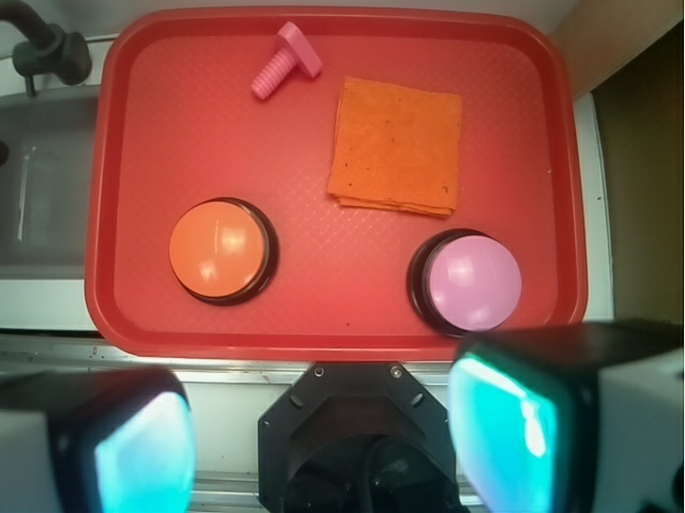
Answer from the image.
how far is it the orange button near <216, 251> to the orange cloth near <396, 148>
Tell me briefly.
Roughly 6.4 inches.
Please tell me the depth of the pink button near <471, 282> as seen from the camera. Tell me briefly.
10.2 inches.
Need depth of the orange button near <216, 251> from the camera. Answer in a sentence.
I'd estimate 10.2 inches.
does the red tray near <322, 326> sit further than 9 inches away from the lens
Yes.
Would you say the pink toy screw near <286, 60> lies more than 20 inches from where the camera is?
No.
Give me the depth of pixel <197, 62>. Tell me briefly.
Somewhere near 12.0 inches.
